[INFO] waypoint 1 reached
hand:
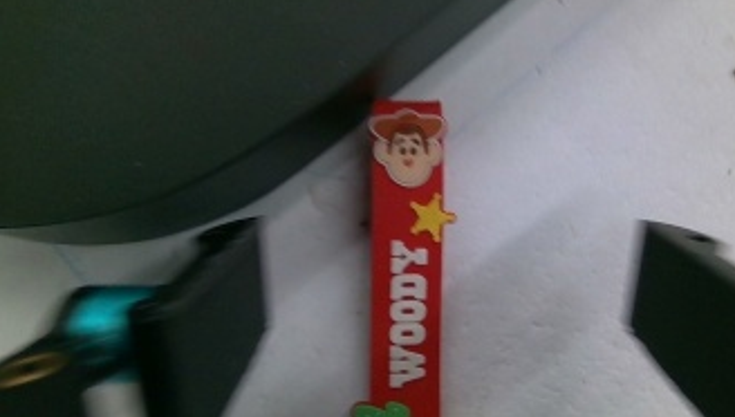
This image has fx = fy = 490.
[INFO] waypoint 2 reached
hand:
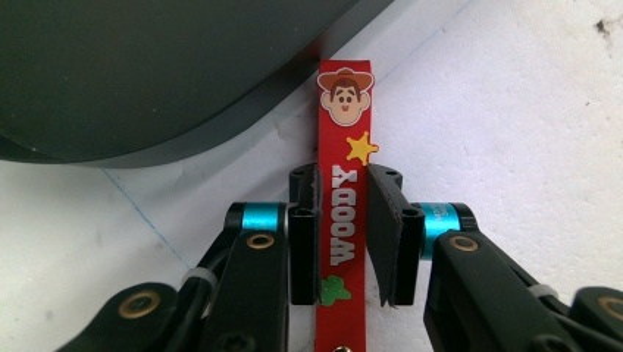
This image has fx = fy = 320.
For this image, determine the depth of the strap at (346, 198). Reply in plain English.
It's about 3.5 in away.
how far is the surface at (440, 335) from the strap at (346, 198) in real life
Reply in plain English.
It comes to 1.5 in.
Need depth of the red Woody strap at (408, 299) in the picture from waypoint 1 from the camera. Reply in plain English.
4.3 in.
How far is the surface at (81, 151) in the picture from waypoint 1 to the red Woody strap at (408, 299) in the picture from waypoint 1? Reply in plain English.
Just about 3.4 in.
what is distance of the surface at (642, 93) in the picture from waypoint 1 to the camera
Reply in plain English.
Depth: 5.1 in.
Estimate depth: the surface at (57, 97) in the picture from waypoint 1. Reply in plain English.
Maybe 4.9 in.
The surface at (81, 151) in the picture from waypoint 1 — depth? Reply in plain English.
4.9 in.
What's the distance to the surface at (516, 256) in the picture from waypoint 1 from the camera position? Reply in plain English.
It's 4.7 in away.
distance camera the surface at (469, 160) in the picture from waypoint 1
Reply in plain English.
About 4.9 in.
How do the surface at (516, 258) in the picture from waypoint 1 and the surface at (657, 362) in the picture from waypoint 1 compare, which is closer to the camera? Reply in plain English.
Pretty sure it's the surface at (657, 362) in the picture from waypoint 1.
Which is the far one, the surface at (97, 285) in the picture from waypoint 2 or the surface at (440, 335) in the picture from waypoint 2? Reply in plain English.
It would be the surface at (97, 285) in the picture from waypoint 2.
